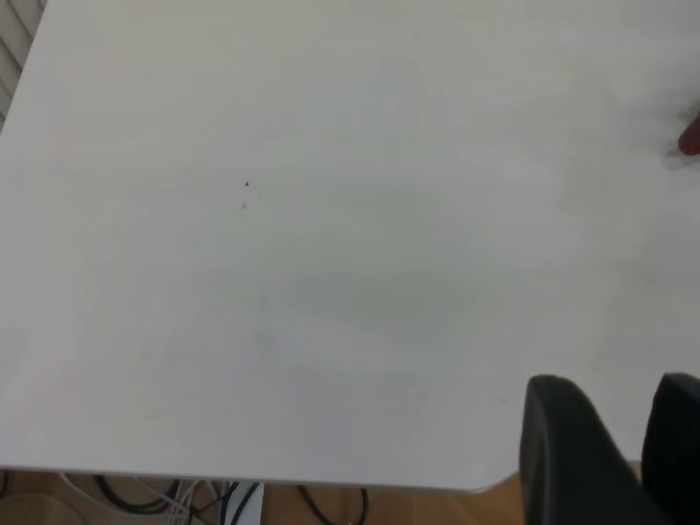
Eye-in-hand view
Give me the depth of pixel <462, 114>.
The depth is 0.578 meters.
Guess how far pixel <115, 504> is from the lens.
That's 1.140 meters.
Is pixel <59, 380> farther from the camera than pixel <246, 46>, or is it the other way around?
The farther one is pixel <246, 46>.
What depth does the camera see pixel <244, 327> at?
Close to 0.487 meters.
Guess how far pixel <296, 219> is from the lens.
It's about 0.529 meters away.
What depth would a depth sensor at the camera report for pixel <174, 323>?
About 0.489 meters from the camera.
